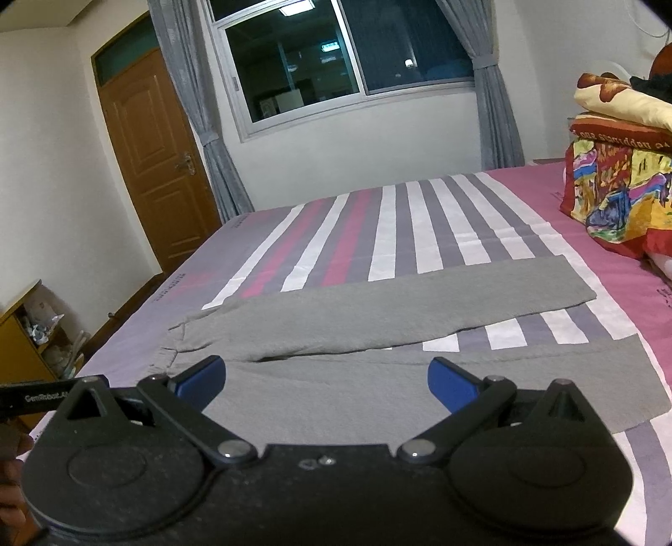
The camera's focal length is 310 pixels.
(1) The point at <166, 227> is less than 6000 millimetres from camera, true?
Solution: yes
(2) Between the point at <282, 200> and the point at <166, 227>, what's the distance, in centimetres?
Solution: around 108 centimetres
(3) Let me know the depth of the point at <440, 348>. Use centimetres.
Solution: around 42 centimetres
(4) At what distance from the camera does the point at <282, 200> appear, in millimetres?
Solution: around 2068 millimetres
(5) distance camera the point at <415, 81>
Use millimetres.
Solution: around 1566 millimetres
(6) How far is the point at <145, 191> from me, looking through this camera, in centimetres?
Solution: around 216 centimetres
